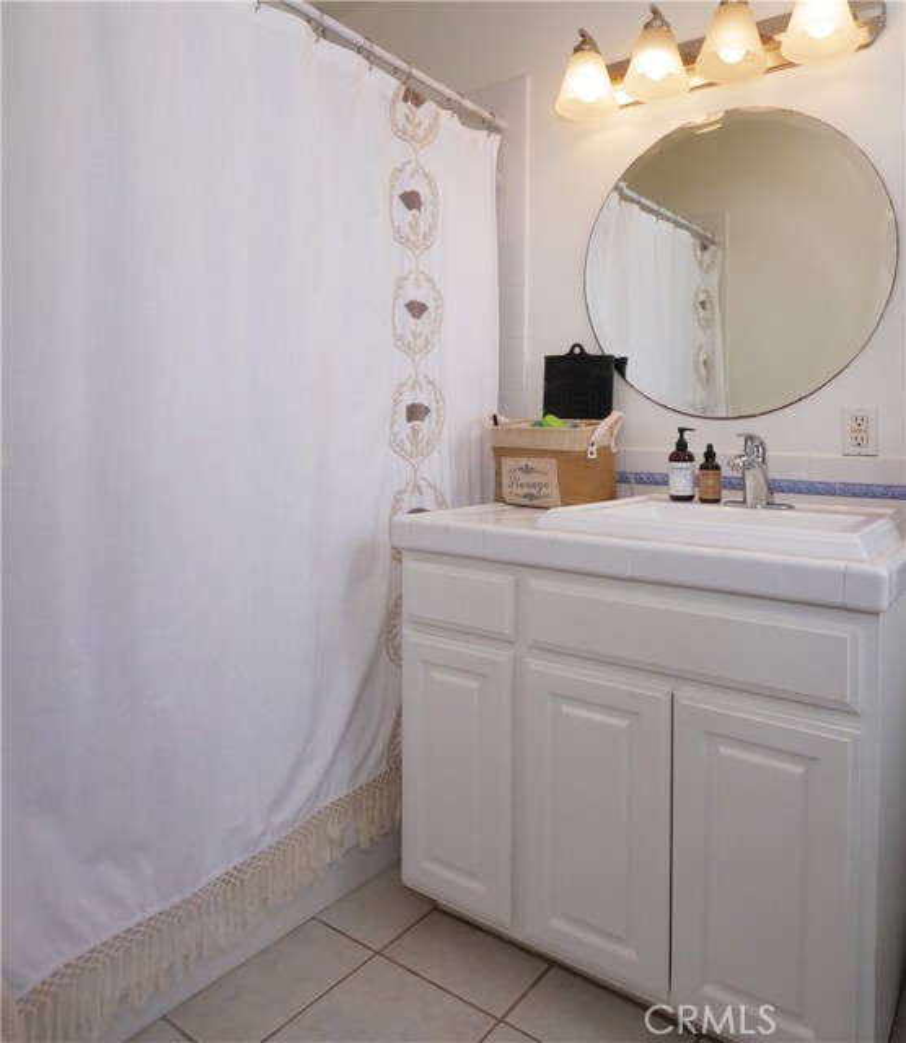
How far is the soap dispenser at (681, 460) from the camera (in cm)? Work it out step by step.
Opposite edges: (681, 426), (681, 502)
True span ~ 17.0 cm
Span in pixels = 502 - 426 = 76 px
Focal length ~ 820 px
Depth = focal length * true span / span in pixels = 820 * 17.0 / 76 = 183.4 cm
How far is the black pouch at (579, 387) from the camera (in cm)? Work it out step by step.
Opposite edges: (579, 343), (579, 420)
True span ~ 19.4 cm
Span in pixels = 420 - 343 = 77 px
Depth = focal length * true span / span in pixels = 820 * 19.4 / 77 = 206.6 cm
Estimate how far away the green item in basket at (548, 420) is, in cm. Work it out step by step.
Opposite edges: (533, 421), (565, 421)
True span ~ 7.8 cm
Span in pixels = 565 - 533 = 32 px
Depth = focal length * true span / span in pixels = 820 * 7.8 / 32 = 199.9 cm
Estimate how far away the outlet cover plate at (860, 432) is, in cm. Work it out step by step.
Opposite edges: (860, 408), (860, 456)
True span ~ 10.2 cm
Span in pixels = 456 - 408 = 48 px
Depth = focal length * true span / span in pixels = 820 * 10.2 / 48 = 174.2 cm
